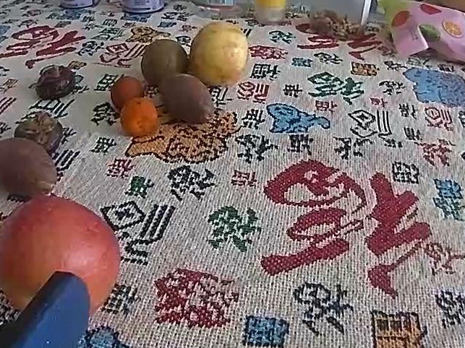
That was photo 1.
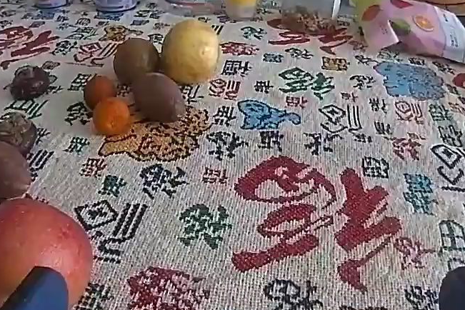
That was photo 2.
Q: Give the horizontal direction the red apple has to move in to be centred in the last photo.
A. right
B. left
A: A.
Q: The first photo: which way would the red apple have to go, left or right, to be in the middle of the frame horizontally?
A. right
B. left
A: A.
